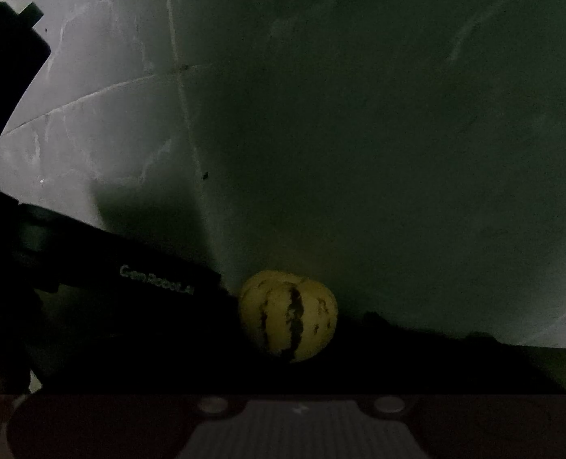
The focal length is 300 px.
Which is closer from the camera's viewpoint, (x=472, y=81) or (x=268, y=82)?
(x=472, y=81)

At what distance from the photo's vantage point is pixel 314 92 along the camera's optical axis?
0.107 metres

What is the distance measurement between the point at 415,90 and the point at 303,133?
0.047 m

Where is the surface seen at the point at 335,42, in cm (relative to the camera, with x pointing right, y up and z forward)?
(1.7, 6.7, 9.4)

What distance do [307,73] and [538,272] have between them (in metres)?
0.137

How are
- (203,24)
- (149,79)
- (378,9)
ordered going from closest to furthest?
(378,9) < (203,24) < (149,79)

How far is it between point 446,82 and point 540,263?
0.309 feet

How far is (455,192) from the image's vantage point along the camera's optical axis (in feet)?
0.354

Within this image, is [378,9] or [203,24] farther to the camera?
[203,24]

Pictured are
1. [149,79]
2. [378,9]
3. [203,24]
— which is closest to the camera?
[378,9]

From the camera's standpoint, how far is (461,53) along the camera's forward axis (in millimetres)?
79

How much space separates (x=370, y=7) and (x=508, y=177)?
0.082 metres

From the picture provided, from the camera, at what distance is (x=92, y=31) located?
4.49 inches

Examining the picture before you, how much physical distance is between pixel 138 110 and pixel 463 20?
0.148m

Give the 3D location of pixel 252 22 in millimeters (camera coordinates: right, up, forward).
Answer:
(-13, 80, 98)

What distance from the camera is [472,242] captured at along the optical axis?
0.116 m

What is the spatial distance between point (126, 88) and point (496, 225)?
0.186m

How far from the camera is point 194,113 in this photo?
0.129m

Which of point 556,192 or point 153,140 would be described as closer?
point 556,192

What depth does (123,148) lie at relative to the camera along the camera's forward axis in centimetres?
15.4

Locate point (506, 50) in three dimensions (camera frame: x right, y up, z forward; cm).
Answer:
(7.5, 6.5, 7.1)

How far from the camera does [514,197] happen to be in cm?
9.8

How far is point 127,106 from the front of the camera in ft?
0.446
